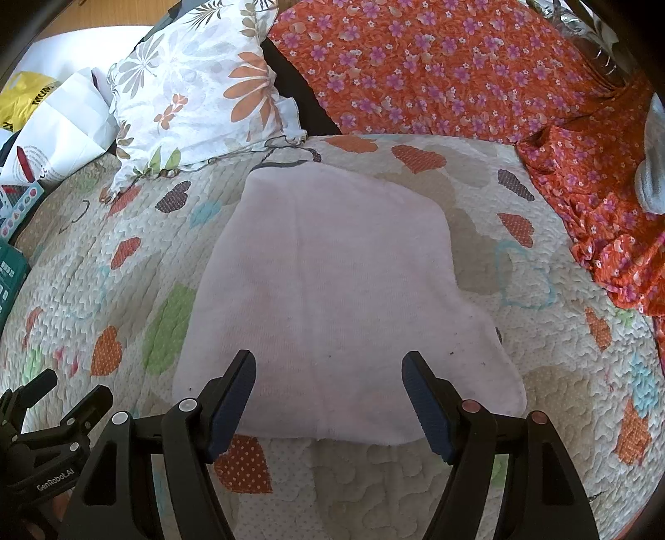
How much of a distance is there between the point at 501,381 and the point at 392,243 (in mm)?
135

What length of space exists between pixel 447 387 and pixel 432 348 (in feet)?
0.21

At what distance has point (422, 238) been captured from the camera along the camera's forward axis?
20.4cm

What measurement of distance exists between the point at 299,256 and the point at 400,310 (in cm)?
8.6

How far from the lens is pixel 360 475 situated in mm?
130

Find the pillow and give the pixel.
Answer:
[195,83]

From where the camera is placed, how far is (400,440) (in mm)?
120

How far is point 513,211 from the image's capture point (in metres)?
0.28

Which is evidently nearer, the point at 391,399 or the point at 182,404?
the point at 182,404

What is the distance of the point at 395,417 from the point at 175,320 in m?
0.20

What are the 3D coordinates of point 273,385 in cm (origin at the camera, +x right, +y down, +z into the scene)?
(-3.0, 5.4, 13.1)

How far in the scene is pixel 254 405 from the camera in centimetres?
12.5

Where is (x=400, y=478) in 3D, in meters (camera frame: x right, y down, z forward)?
(0.046, 0.123, 0.125)

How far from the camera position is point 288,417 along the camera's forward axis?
0.12 metres

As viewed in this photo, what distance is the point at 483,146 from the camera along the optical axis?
0.39 m

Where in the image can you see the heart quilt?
(575, 394)

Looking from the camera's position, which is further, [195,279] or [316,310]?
[195,279]

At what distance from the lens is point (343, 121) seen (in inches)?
17.45

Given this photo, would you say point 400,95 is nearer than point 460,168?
No
